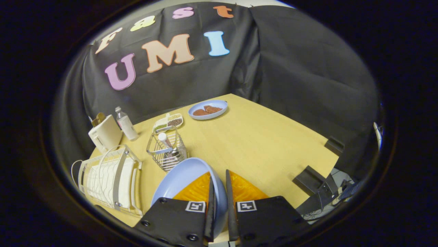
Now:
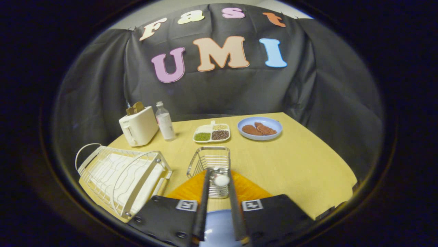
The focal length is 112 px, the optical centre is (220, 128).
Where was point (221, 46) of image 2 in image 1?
[167, 45]
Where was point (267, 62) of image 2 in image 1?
[210, 53]
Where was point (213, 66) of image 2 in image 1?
[160, 65]
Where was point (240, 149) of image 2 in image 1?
[193, 130]
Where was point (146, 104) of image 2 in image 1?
[107, 113]
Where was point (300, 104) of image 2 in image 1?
[247, 83]
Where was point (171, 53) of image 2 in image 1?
[122, 60]
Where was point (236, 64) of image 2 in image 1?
[182, 59]
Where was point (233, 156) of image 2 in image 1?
[187, 136]
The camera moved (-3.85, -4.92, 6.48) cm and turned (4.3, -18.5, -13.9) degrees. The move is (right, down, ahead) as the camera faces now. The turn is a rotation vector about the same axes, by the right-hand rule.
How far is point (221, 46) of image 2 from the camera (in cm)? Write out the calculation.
Same point in image 1: (167, 45)
Lens distortion: too large to triangulate
Depth ≈ 58.7 cm
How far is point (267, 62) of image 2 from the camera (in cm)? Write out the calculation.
Same point in image 1: (210, 53)
Lens distortion: too large to triangulate
Depth ≈ 61.2 cm
